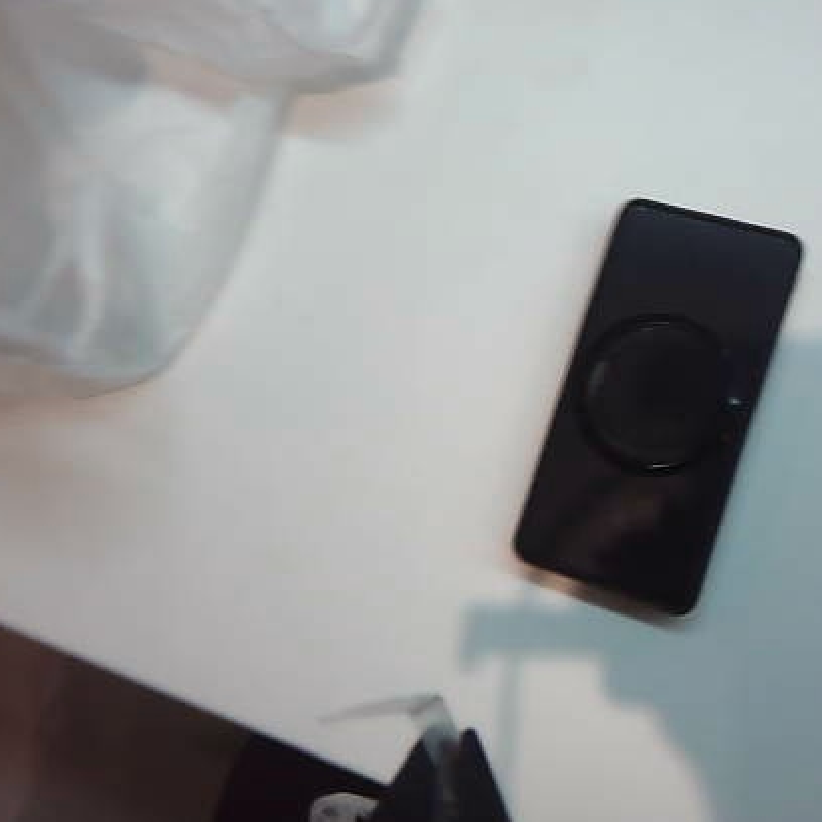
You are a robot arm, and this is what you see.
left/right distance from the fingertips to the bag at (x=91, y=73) Left 19.7 centimeters.
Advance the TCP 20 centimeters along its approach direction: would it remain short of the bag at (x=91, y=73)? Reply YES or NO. YES.
